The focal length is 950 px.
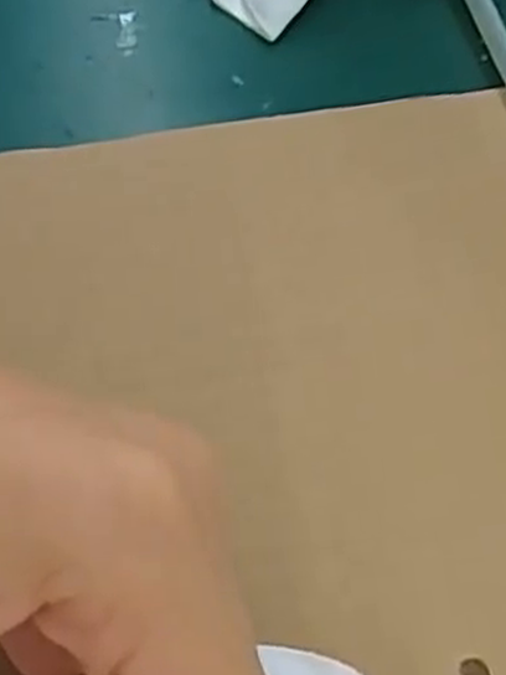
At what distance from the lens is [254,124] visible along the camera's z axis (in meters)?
0.241

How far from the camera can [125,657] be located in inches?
4.90

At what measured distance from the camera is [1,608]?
0.415ft

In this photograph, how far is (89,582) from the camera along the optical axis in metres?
0.123

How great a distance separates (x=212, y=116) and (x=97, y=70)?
0.119 ft

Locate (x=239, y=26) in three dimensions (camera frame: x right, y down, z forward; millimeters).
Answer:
(-4, -88, 260)

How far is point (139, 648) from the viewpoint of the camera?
0.124m

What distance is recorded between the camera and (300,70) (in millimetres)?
256

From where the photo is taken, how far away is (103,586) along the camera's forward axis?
0.123m

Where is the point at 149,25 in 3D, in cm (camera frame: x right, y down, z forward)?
(-2.9, -8.8, 25.9)

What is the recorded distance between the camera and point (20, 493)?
127mm

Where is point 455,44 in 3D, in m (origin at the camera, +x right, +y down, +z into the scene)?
(0.056, -0.081, 0.258)

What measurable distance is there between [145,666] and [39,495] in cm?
2.5

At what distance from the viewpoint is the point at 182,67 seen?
252 millimetres
